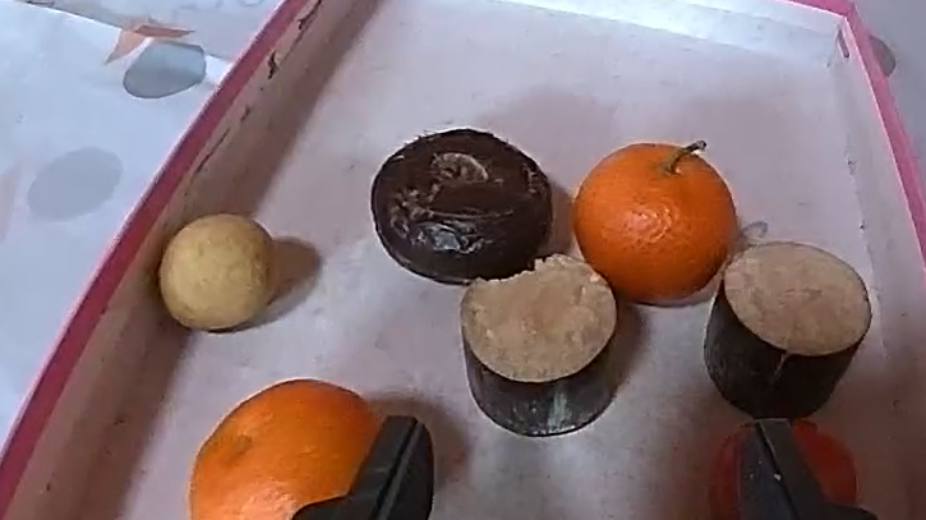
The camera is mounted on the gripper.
Operator: Would the small pale fruit @ <216, 274> survive a crop that discards the right half of the image?
Robot: yes
Operator: If air were blown at the small pale fruit @ <216, 274> from the photo's middle outward, which way would the small pale fruit @ <216, 274> be pushed, right or left?
Robot: left
